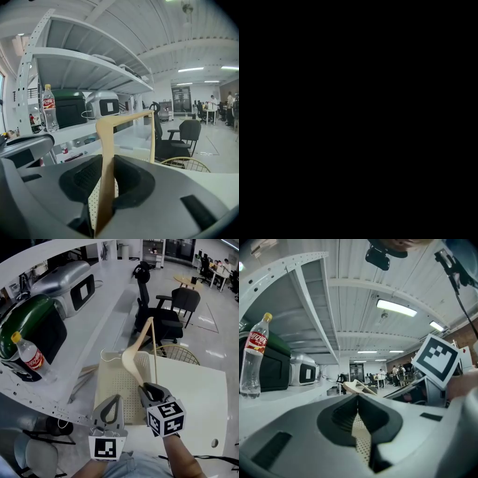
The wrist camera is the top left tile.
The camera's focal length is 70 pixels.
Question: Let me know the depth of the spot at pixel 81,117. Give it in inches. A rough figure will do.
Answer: 16 in

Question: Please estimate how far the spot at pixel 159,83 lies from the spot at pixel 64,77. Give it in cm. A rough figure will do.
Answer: 524 cm

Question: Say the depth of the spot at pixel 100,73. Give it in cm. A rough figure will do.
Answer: 55 cm

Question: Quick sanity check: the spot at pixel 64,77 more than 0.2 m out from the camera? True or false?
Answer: true

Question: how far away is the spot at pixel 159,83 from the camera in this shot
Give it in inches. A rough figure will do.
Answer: 162 in

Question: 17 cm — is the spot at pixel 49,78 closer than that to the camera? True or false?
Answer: false

